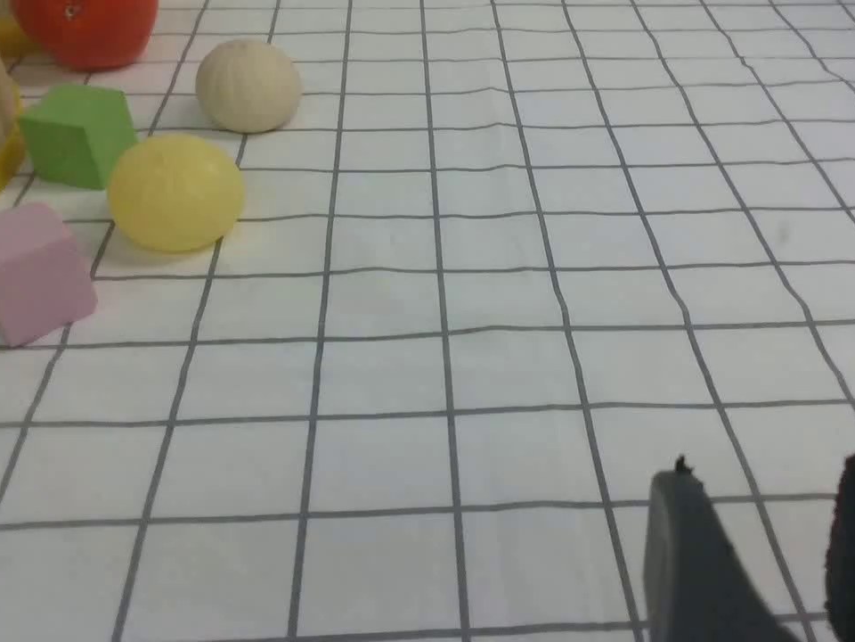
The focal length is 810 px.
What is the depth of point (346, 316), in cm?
31.7
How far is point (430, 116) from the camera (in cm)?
43.4
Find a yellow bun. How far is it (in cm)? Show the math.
Location: (177, 179)
Opposite edges: (108, 193), (243, 193)
Apparent span = 243 − 108 = 135 px
Real span ≈ 5.4 cm
Distance from the camera = focal length × real span / apparent span = 810 × 5.4 / 135 = 32.4 cm
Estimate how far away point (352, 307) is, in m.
0.321
